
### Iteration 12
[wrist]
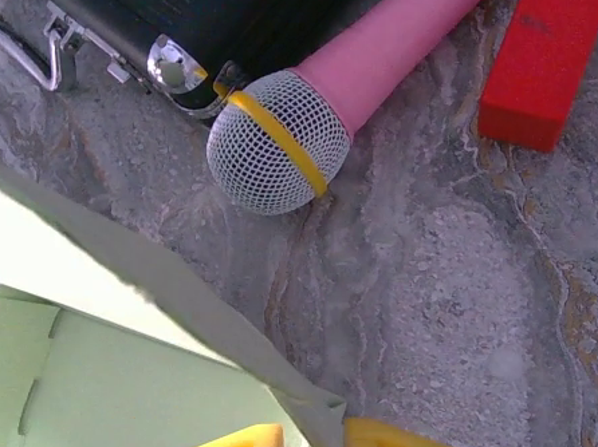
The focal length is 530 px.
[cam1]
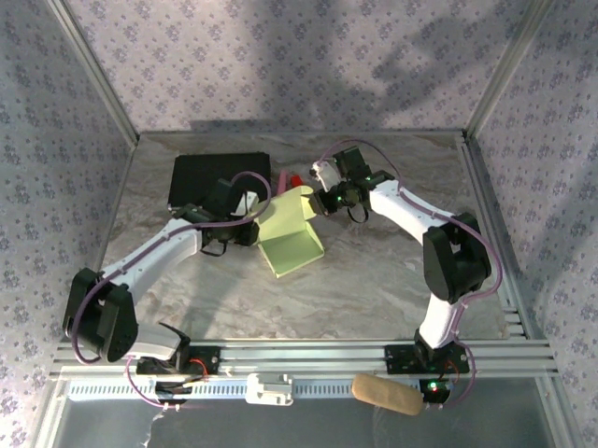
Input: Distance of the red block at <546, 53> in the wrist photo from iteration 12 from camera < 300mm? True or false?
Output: True.

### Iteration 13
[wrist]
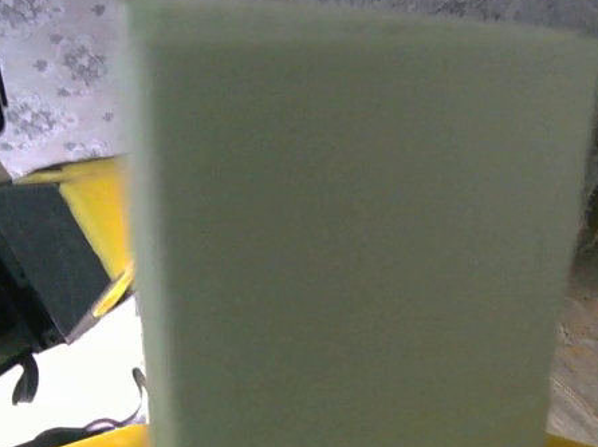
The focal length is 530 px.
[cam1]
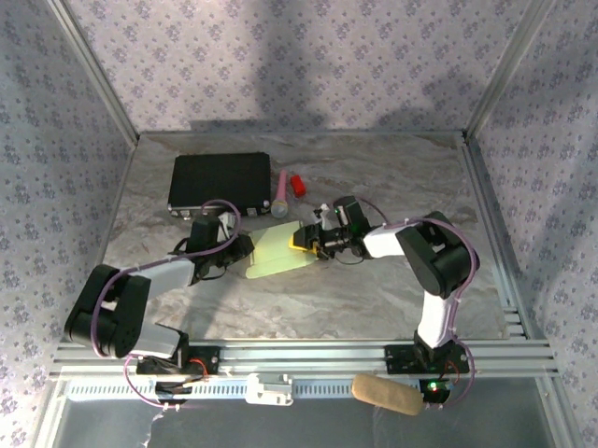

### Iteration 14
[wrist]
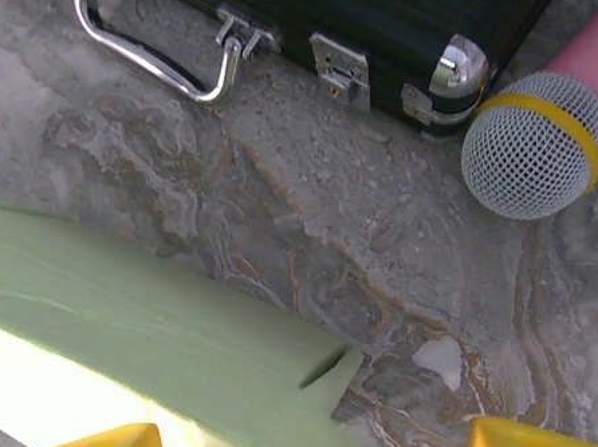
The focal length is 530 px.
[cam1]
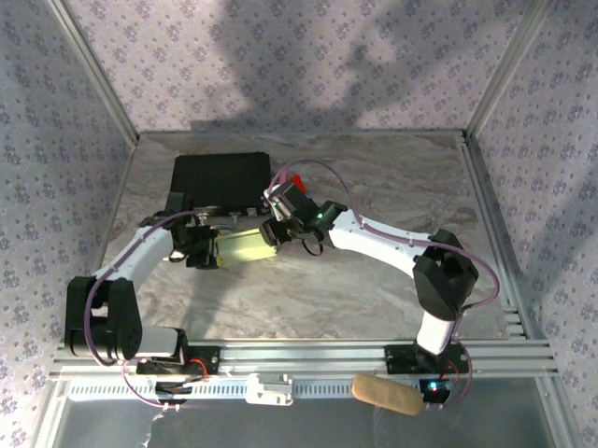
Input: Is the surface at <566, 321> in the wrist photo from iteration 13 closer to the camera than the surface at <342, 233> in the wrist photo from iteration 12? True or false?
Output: True.
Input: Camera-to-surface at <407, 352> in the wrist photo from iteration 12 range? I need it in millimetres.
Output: About 201mm.
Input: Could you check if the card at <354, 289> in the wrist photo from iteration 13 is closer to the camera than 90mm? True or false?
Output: True.
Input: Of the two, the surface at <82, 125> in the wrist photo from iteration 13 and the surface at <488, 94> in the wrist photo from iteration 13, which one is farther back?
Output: The surface at <82, 125> in the wrist photo from iteration 13.
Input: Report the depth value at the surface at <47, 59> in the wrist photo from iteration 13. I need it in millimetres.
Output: About 573mm.
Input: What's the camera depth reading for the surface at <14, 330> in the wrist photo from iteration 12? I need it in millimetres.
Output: About 228mm.
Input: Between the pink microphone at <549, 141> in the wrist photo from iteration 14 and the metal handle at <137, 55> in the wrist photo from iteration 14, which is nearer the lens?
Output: The pink microphone.
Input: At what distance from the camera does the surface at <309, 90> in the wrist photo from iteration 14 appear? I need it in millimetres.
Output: About 256mm.
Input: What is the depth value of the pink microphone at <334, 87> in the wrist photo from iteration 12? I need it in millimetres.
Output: About 196mm.
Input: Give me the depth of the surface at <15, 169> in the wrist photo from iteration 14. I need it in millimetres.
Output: About 270mm.
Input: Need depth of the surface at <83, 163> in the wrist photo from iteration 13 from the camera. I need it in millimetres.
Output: About 215mm.
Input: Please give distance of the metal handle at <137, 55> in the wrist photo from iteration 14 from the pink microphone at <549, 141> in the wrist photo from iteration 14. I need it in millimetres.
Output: About 196mm.
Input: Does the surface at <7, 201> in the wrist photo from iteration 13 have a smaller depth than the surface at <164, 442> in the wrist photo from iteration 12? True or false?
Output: True.
